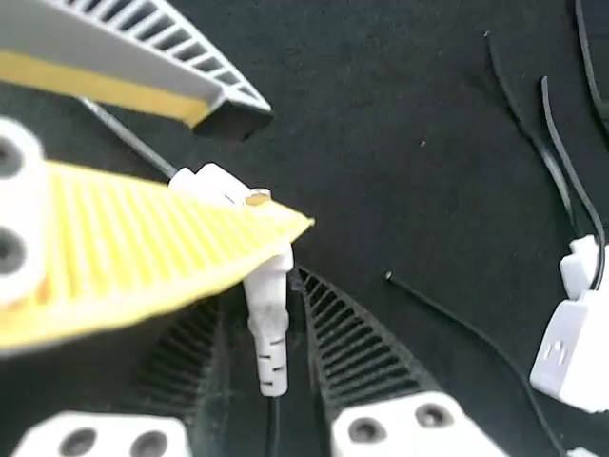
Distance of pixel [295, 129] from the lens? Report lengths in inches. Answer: 8.6 inches.
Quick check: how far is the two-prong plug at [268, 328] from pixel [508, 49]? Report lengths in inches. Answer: 9.3 inches.
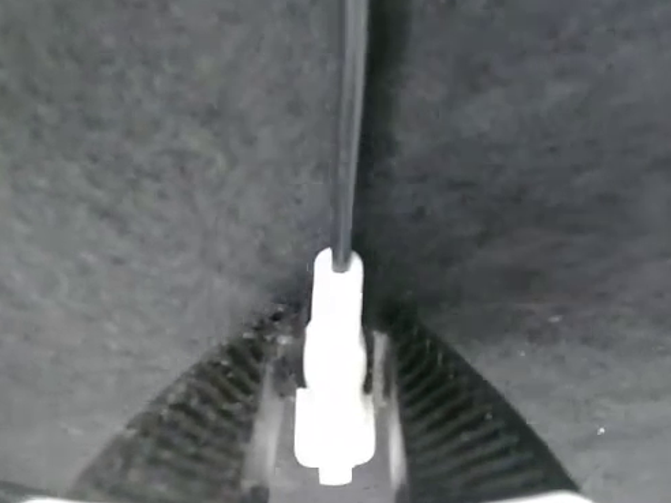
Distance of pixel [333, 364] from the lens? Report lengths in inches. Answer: 4.5 inches.
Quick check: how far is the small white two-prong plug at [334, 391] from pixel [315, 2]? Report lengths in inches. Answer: 2.8 inches.
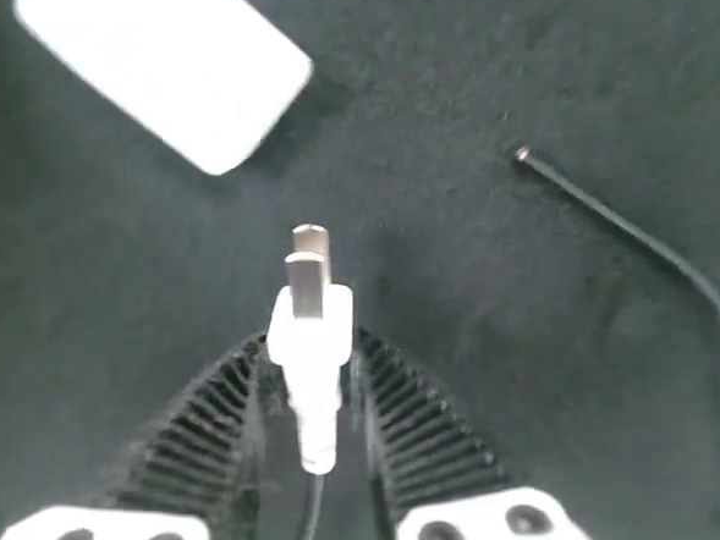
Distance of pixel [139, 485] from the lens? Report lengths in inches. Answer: 3.2 inches.
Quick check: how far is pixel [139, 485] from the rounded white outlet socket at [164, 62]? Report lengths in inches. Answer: 3.3 inches.
